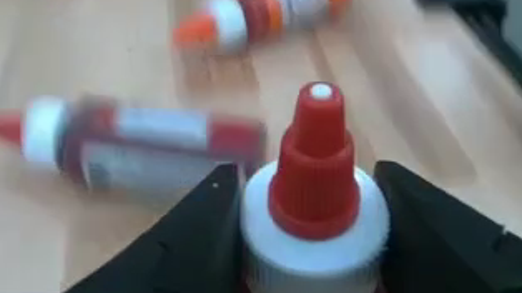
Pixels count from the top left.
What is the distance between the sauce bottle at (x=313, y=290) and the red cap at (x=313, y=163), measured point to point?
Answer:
approx. 23 mm
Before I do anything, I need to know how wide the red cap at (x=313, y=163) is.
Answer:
approx. 12 mm
